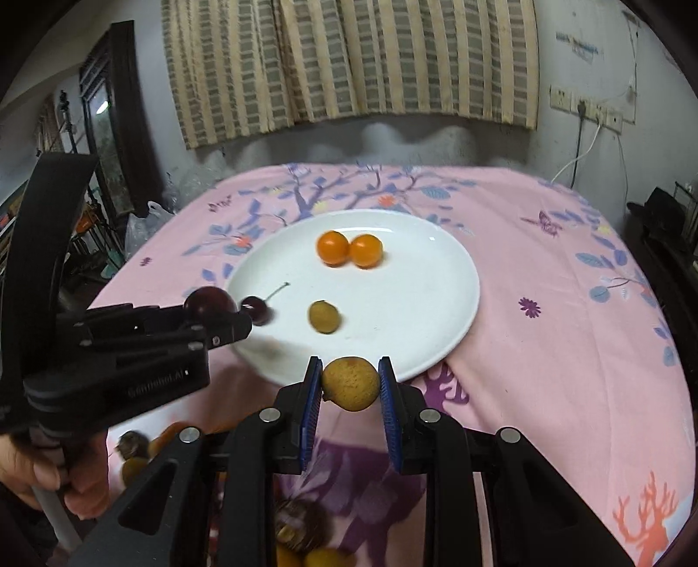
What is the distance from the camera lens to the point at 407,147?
0.849m

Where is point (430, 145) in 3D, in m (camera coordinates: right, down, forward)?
(0.284, -0.540, 0.817)

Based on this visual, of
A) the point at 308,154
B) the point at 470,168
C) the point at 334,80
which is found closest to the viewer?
the point at 470,168

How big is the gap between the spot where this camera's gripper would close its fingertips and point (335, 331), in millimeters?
116

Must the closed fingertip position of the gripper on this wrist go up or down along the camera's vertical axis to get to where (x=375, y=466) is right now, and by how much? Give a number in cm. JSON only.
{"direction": "down", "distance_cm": 7.7}

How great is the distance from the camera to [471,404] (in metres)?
0.176

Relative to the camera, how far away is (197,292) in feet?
0.522

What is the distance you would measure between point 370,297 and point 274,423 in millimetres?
207

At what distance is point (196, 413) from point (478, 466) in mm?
226

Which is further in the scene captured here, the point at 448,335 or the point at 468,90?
the point at 468,90

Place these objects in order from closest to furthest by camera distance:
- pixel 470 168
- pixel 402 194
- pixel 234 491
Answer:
pixel 234 491 < pixel 402 194 < pixel 470 168

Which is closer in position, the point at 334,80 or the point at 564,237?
the point at 564,237

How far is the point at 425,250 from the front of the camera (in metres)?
0.297

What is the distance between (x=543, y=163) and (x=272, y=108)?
95.5cm

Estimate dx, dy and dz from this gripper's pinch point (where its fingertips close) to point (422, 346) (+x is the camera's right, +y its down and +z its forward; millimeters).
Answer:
(57, 4, 79)

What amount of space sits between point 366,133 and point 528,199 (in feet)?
2.230

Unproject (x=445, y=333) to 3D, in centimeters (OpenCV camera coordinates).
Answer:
(7.6, 2.9, 20.5)

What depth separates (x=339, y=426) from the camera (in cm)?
17.6

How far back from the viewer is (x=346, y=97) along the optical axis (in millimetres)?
669

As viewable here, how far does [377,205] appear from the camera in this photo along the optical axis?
0.389 m

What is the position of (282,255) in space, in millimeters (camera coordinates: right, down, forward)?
(-85, -52, 326)

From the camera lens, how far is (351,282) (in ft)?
0.949

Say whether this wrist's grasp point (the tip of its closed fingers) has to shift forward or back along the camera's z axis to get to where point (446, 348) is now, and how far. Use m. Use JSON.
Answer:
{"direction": "forward", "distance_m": 0.051}

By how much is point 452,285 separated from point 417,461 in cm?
21.3

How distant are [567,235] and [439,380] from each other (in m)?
0.318

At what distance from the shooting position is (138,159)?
0.981m

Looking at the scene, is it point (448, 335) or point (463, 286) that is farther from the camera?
point (463, 286)
